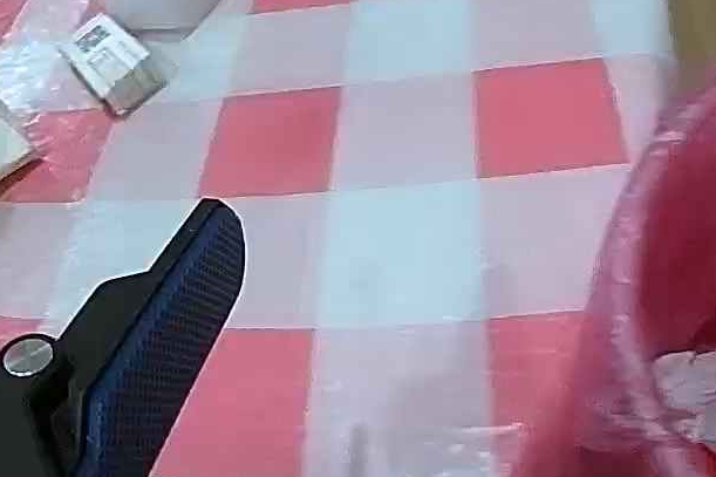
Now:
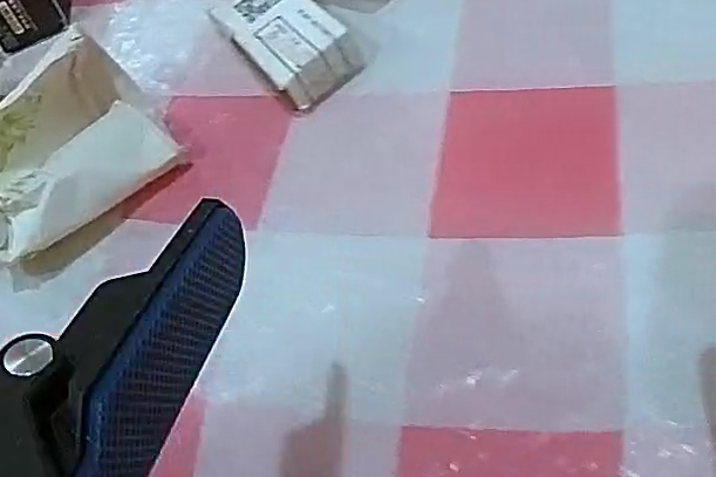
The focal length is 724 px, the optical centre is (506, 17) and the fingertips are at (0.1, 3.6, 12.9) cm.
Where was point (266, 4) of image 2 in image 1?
[98, 39]
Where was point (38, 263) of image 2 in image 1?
out of view
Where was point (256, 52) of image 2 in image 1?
[88, 75]
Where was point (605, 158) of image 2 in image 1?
[326, 139]
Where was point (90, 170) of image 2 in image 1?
out of view
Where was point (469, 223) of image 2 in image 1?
[225, 189]
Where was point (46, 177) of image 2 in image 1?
out of view
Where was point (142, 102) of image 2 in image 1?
[8, 116]
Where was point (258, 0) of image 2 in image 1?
[92, 37]
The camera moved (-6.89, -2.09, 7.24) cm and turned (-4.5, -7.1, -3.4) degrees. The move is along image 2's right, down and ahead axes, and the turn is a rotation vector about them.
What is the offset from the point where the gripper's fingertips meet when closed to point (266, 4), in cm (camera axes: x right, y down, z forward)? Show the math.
In image 1: (98, 39)
Lens distortion: too large to triangulate
Depth by eye ~ 26.8 cm
Right of the camera ~ -9.2 cm
Down from the camera ~ -0.5 cm
From the fingertips = (right, down, depth) - fingertips = (-9.2, -0.5, 26.8) - (0.1, 3.6, 12.9) = (-9.3, -4.1, 13.9) cm
Would closing now pinch that exact spot? no
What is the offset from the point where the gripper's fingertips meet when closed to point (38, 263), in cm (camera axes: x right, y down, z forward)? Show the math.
In image 1: out of view, so can't triangulate
Depth by eye ~ 20.7 cm
Right of the camera ~ -16.7 cm
Down from the camera ~ 8.7 cm
From the fingertips = (right, down, depth) - fingertips = (-16.7, 8.7, 20.7) - (0.1, 3.6, 12.9) = (-16.8, 5.1, 7.8) cm
Would closing now pinch that exact spot? no
